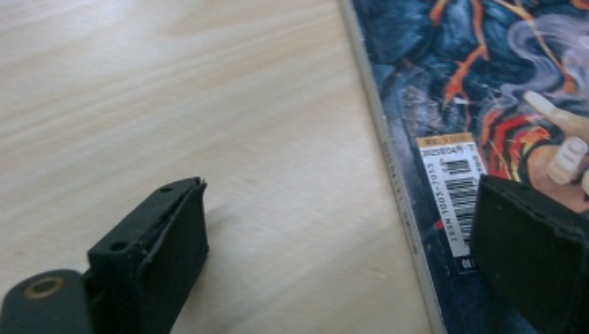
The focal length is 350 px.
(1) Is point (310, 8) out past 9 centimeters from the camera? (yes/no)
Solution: yes
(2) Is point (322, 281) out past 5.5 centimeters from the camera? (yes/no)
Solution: yes
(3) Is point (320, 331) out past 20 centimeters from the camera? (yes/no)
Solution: no
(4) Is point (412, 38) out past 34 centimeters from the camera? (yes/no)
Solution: no
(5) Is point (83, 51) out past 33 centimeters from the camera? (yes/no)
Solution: no
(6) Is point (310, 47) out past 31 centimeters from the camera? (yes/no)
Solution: no
